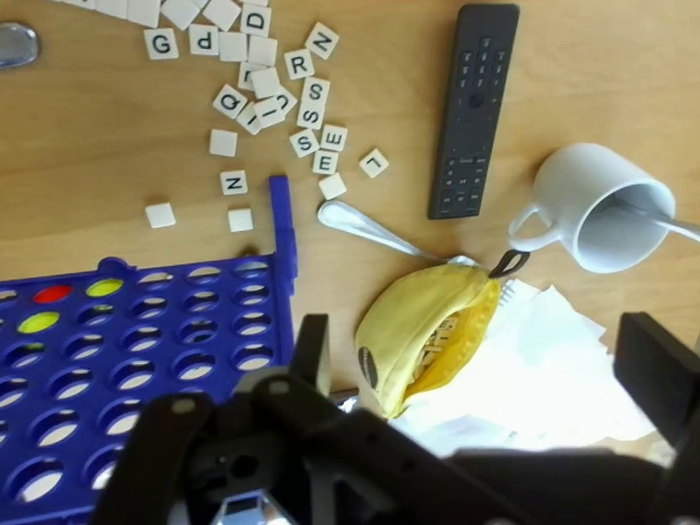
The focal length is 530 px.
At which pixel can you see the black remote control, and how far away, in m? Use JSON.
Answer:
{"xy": [475, 112], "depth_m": 0.418}

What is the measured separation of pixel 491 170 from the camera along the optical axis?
47.5cm

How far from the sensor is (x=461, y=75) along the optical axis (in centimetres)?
39.6

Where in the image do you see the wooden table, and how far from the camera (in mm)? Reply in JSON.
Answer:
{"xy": [389, 81], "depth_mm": 417}

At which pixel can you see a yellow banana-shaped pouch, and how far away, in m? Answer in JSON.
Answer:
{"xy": [407, 306], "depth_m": 0.512}

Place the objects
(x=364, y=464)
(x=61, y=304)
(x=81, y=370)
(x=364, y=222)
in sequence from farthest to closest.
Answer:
(x=364, y=222) → (x=61, y=304) → (x=81, y=370) → (x=364, y=464)

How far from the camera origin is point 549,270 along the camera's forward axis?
562 mm

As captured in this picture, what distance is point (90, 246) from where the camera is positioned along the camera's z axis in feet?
1.517

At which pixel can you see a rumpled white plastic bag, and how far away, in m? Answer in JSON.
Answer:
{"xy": [546, 380], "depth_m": 0.657}

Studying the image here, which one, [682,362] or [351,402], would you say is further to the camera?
[351,402]

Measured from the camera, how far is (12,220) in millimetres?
439

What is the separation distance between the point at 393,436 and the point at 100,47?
1.248 feet

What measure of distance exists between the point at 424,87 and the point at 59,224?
315 millimetres

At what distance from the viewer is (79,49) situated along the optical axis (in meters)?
0.376

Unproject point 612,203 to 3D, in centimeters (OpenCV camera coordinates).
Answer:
(22.5, -5.1, 44.8)

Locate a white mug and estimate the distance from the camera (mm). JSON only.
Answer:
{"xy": [568, 185], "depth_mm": 422}

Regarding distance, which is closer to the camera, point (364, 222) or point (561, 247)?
point (364, 222)

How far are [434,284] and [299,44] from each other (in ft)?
0.792

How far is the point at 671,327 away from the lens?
647 millimetres

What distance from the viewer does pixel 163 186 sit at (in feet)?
1.446

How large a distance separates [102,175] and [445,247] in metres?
0.305

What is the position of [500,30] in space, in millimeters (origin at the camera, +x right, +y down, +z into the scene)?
(108, -166, 381)
